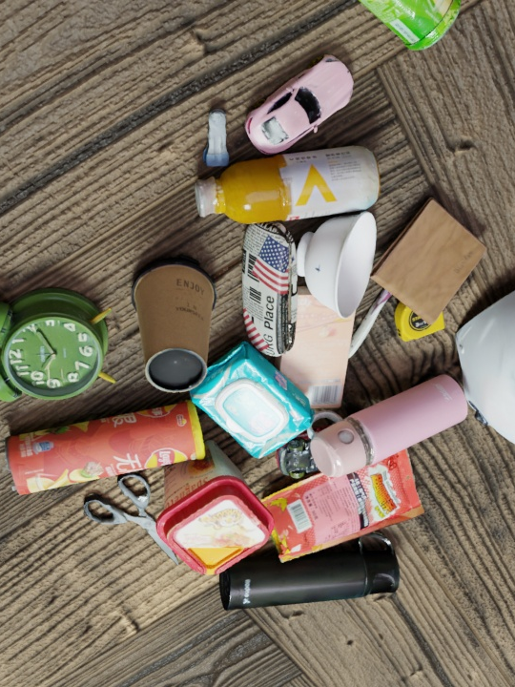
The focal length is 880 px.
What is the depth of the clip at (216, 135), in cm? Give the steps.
Edge pixels: (215, 109), (215, 168)
Physical span parallel to the image plane ~ 6.0 cm
Span in the image = 168 - 109 = 59 px
Distance = focal length * physical span / span in the image = 880 * 6.0 / 59 = 89.5 cm
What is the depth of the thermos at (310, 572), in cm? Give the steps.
Edge pixels: (219, 587), (398, 561)
Physical span parallel to the image plane ~ 24.8 cm
Span in the image = sqrt((398 - 219)**2 + (587 - 561)**2) = 181 px
Distance = focal length * physical span / span in the image = 880 * 24.8 / 181 = 120.6 cm
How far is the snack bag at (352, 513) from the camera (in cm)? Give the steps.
Edge pixels: (271, 535), (416, 486)
Physical span parallel to the image plane ~ 20.1 cm
Span in the image = sqrt((416 - 271)**2 + (535 - 486)**2) = 153 px
Distance = focal length * physical span / span in the image = 880 * 20.1 / 153 = 115.6 cm
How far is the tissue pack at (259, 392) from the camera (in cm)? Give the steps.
Edge pixels: (211, 365), (293, 439)
Physical span parallel to the image plane ~ 12.8 cm
Span in the image = sqrt((293 - 211)**2 + (439 - 365)**2) = 110 px
Distance = focal length * physical span / span in the image = 880 * 12.8 / 110 = 102.4 cm
